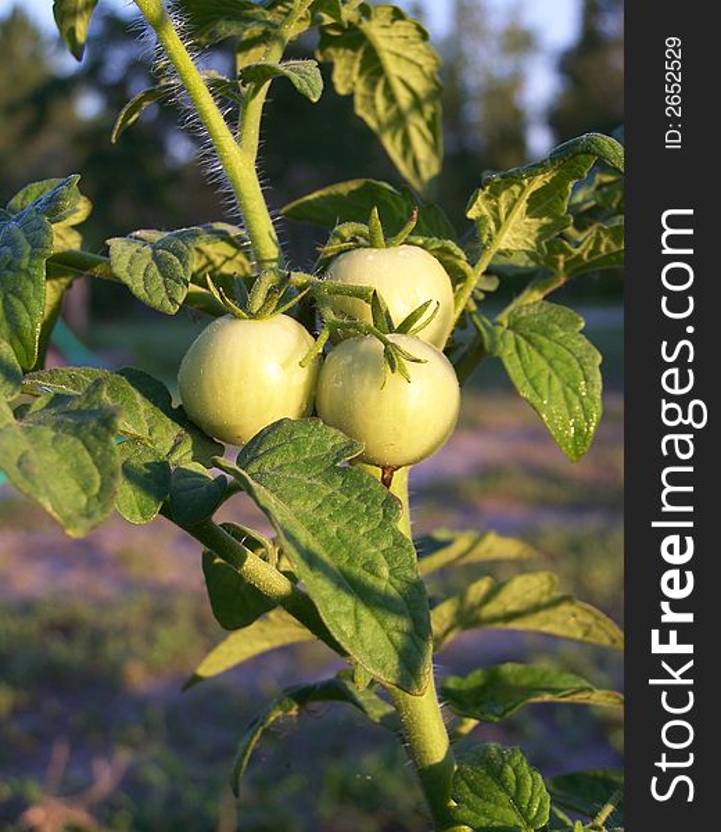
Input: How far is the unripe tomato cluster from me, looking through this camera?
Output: Measured from the camera, the unripe tomato cluster is 0.541 m away.
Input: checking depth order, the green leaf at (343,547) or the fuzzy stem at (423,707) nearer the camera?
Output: Of the green leaf at (343,547) and the fuzzy stem at (423,707), the one in front from the camera's view is the green leaf.
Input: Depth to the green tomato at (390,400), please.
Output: The estimated depth of the green tomato at (390,400) from the camera is 0.540 m.
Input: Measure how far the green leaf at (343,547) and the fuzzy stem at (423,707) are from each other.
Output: The actual distance between the green leaf at (343,547) and the fuzzy stem at (423,707) is close to 0.108 m.
